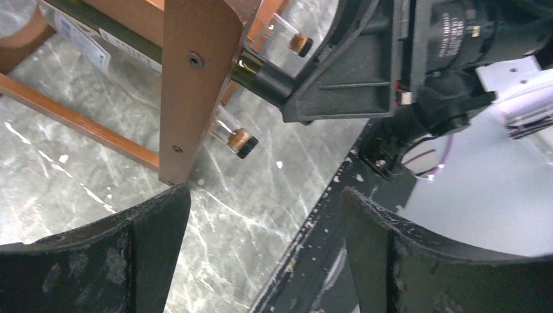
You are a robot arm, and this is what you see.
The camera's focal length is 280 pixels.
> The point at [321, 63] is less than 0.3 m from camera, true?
yes
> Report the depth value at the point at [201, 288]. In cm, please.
29.9 cm
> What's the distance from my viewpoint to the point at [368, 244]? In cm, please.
10.4 cm
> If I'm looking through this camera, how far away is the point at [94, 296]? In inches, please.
2.8 in
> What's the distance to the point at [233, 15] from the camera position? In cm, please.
10.0 cm
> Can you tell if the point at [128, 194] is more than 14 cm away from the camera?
yes
